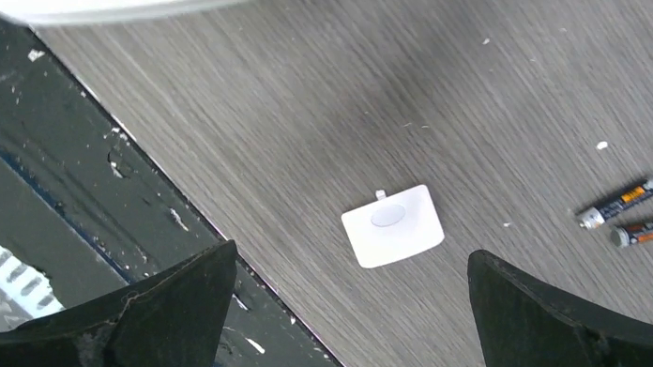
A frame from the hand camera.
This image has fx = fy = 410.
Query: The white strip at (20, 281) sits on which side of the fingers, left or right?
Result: Left
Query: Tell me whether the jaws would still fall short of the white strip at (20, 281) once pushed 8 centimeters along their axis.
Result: No
